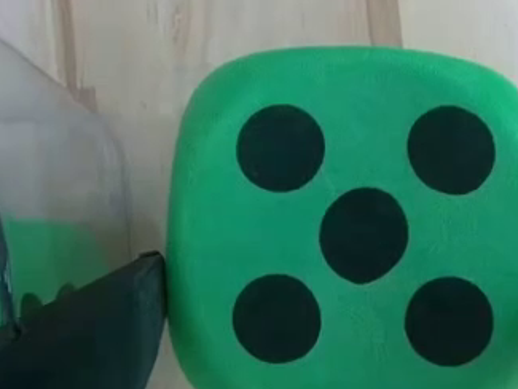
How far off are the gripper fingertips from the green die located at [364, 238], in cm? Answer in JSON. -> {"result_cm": 1.5}
